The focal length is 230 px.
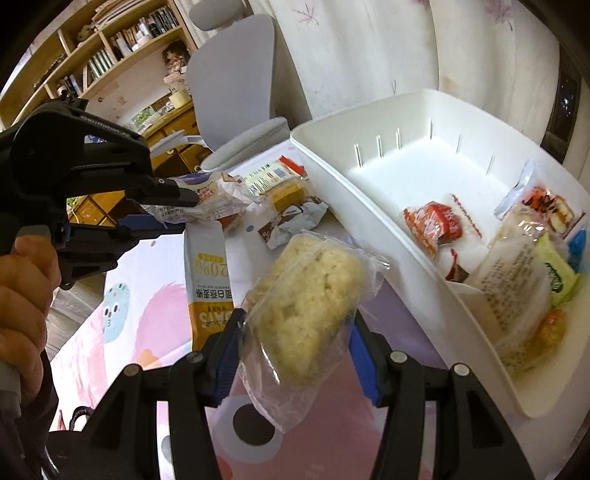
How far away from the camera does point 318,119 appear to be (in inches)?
8.86

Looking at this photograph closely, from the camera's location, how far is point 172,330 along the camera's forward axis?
23.4 cm

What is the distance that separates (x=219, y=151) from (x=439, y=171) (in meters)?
0.39

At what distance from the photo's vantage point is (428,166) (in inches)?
10.09

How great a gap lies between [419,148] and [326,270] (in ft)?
0.96

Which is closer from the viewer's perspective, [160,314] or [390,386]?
[390,386]

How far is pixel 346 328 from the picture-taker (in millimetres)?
105

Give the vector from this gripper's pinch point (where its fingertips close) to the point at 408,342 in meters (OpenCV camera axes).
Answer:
(0.092, 0.037, 0.033)

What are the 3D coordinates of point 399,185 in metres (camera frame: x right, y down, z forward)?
(0.127, -0.085, 0.251)

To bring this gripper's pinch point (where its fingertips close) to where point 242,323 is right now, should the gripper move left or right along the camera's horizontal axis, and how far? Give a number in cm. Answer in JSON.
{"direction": "left", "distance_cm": 2.8}

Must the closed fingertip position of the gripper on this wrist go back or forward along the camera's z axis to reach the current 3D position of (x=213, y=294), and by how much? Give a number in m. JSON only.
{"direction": "forward", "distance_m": 0.032}

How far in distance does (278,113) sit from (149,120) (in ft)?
3.06

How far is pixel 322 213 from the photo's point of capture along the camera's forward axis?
0.24m

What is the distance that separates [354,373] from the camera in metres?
0.16

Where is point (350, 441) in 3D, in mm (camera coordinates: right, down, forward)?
(43, 147, 130)

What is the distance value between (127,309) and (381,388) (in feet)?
1.20

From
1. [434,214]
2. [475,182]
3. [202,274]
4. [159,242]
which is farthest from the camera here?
[159,242]

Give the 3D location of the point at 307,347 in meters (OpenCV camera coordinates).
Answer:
(0.005, 0.043, 0.100)

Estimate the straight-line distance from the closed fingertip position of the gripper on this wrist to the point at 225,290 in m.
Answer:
0.07

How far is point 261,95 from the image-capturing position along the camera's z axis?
1.664 ft

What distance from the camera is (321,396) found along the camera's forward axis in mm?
158

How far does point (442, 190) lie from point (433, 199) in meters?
0.02

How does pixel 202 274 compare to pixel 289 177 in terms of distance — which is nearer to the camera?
pixel 202 274

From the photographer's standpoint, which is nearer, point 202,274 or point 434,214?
point 202,274

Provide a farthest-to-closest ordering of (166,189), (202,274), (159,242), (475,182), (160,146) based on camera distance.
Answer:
(160,146) → (159,242) → (475,182) → (202,274) → (166,189)

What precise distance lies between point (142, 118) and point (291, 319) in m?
1.64

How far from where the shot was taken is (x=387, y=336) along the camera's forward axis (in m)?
0.17
